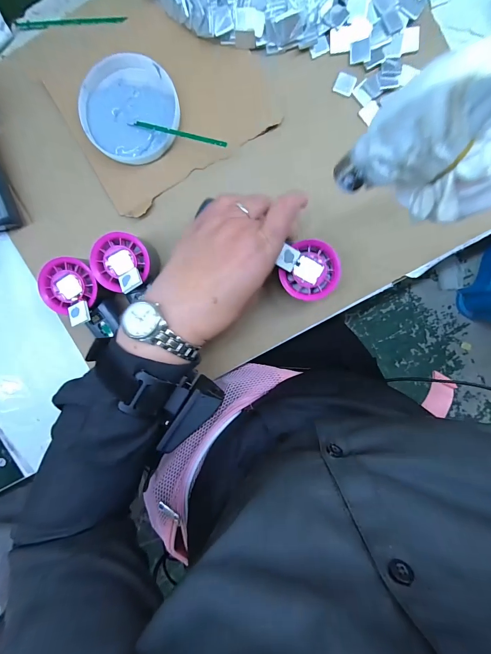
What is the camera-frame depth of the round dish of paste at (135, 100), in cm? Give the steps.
Edges: (128, 52), (128, 165)
Actual span across the view ≈ 11.9 cm
Apparent span = 165 − 52 = 113 px
Focal length ≈ 320 px
Depth = focal length × actual span / apparent span = 320 × 11.9 / 113 = 33.7 cm
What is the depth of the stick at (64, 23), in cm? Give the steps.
Edges: (15, 26), (125, 20)
Actual span across the view ≈ 11.7 cm
Apparent span = √((125 − 15)² + (26 − 20)²) = 110 px
Depth = focal length × actual span / apparent span = 320 × 11.7 / 110 = 34.0 cm
